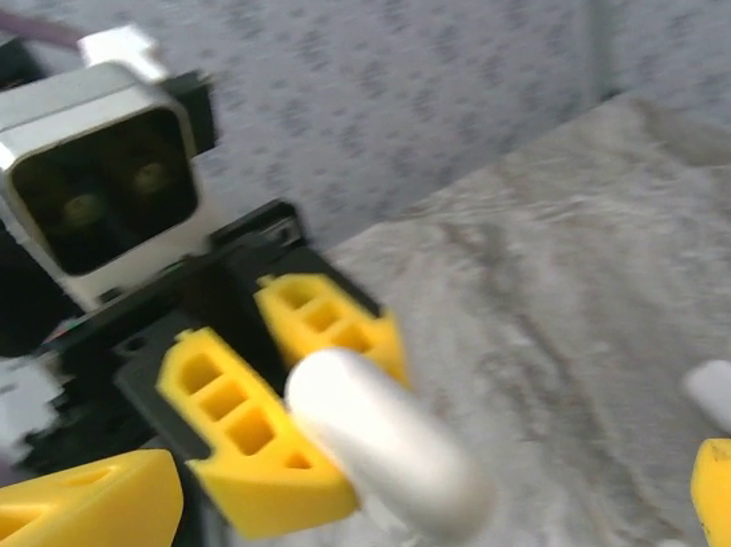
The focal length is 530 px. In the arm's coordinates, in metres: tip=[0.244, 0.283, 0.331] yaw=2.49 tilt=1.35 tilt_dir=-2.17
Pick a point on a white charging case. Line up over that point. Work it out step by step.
White charging case: at (426, 492)
Spot straight below the gripper: (474, 546)
Error right in the image ~ -0.008 m
Error up in the image ~ 0.007 m
Image right, in the arm's axes = (cos(yaw), sin(yaw)) = (cos(2.49), sin(2.49)) = (-0.795, 0.606)
Image up, in the arm's axes = (-sin(yaw), cos(yaw)) = (-0.606, -0.795)
Move = error right * image right + error up * image up = -0.008 * (-0.795, 0.606) + 0.007 * (-0.606, -0.795) = (0.002, -0.010) m
Goal = tip + move = (0.244, 0.283) + (0.002, -0.010) = (0.246, 0.273) m
Length of the move = sqrt(0.002**2 + (-0.010)**2) = 0.010 m
Already lined up (within 0.02 m)? 0.010 < 0.02, so yes
